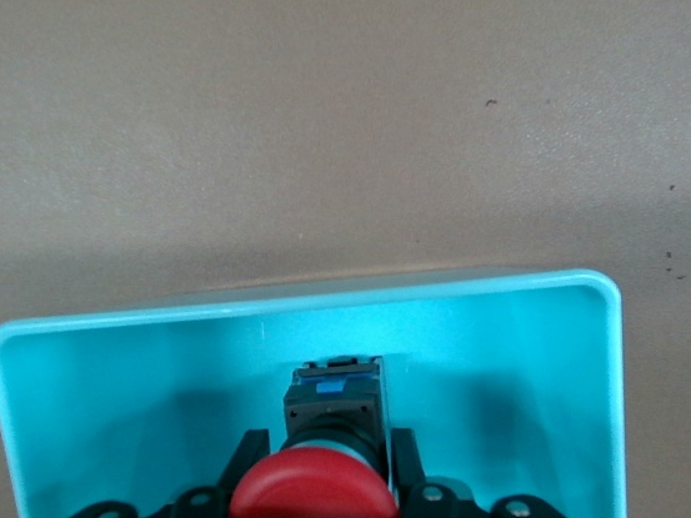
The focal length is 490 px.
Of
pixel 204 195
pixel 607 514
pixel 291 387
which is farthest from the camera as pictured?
pixel 204 195

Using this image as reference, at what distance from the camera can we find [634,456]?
0.569 ft

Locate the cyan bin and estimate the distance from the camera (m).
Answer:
(106, 381), 0.148 m

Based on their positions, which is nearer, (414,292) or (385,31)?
(414,292)

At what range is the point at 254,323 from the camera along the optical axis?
0.593ft

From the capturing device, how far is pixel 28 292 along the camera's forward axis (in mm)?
187

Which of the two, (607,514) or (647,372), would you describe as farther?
(647,372)

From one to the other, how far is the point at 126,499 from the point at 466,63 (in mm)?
181

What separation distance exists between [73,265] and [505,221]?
160 millimetres

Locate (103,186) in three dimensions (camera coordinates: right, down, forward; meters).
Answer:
(-0.089, -0.027, 0.180)

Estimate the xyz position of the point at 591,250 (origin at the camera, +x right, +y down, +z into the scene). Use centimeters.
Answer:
(8.7, -0.3, 16.8)

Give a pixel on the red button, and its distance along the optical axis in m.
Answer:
(313,512), 0.101 m

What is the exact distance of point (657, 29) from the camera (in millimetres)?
159

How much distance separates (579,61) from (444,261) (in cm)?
8.1

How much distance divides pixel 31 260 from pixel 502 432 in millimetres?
188

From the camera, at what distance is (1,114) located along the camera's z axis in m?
0.180

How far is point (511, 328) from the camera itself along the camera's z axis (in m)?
0.167

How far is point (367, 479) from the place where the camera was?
0.103 meters

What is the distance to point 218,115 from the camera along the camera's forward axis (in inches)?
6.85
